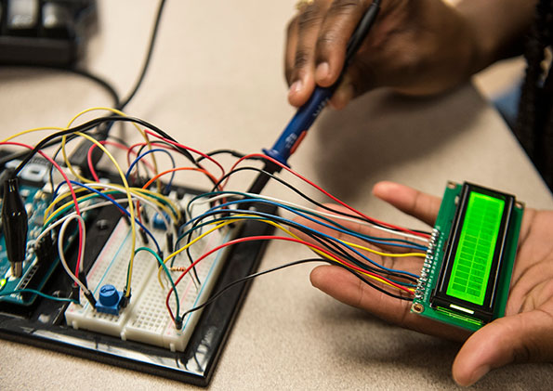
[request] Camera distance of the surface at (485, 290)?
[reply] 13.2 in
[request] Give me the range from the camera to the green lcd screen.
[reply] 13.9 in
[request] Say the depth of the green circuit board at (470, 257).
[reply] 13.7 in
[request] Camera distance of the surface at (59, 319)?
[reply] 13.6 in
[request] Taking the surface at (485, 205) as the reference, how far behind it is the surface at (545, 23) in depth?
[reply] 3.1 in
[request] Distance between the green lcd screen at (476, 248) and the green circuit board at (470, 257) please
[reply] 0.3 in
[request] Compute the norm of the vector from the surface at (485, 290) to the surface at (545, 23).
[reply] 7.8 in
